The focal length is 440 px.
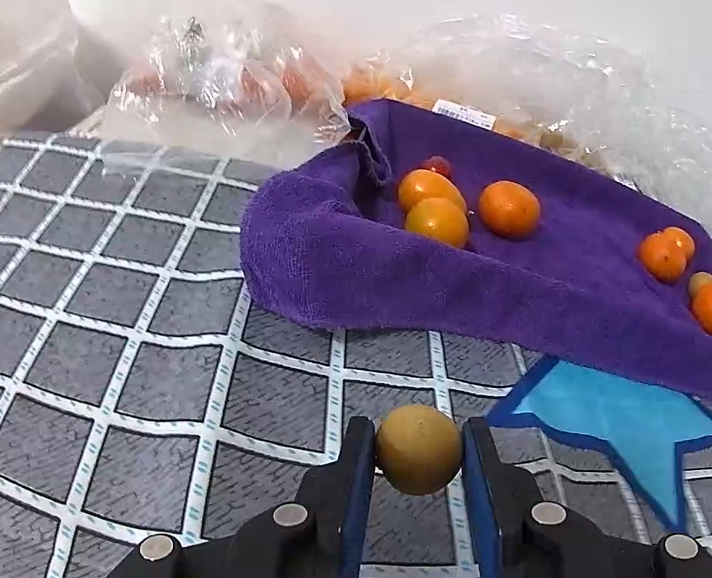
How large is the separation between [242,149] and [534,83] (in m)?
0.309

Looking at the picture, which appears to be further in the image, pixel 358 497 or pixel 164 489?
pixel 164 489

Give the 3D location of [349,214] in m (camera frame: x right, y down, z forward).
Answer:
(-0.003, -0.032, 0.189)

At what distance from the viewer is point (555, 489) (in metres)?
0.141

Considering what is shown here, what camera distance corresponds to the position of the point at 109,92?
476 millimetres

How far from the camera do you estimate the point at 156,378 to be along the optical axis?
0.150m

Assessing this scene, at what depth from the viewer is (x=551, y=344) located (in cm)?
19.5

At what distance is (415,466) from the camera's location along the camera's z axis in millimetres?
99

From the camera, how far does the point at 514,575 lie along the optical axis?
6.0 centimetres

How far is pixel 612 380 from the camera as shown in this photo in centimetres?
19.8

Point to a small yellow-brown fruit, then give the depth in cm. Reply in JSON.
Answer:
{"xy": [419, 450], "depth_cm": 10.0}

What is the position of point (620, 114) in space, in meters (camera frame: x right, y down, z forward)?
(0.279, -0.198, 0.394)

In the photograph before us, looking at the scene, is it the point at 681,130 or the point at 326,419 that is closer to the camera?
the point at 326,419

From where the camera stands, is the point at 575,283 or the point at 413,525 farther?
the point at 575,283

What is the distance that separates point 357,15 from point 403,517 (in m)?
0.470

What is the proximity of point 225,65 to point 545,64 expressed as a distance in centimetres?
31.3

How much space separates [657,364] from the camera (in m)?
0.192

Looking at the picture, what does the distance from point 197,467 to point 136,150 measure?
8.07 inches
